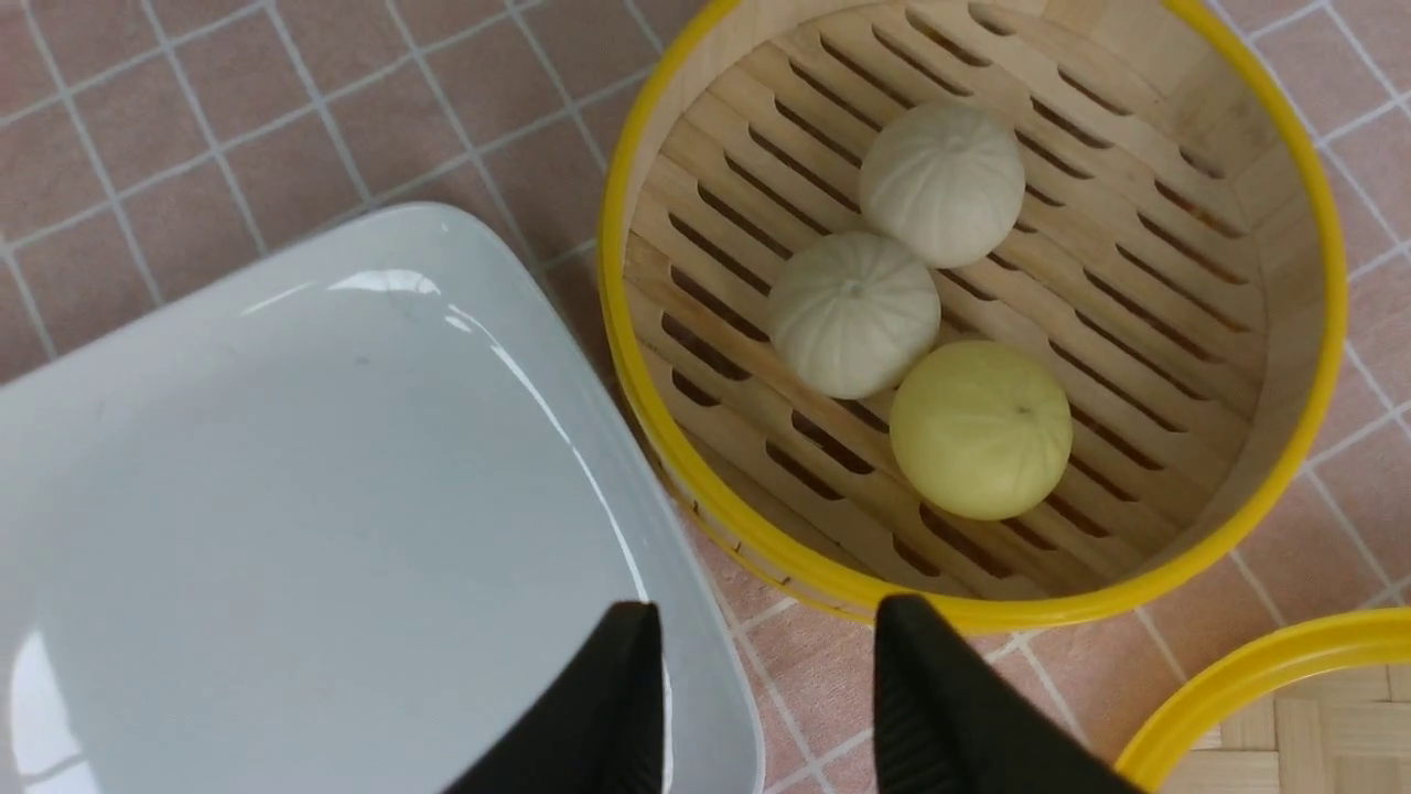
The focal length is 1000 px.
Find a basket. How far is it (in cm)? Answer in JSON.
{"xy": [1163, 279], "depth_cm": 34.1}
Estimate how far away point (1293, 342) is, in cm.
31.1
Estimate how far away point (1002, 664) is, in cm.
33.4
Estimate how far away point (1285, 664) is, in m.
0.32
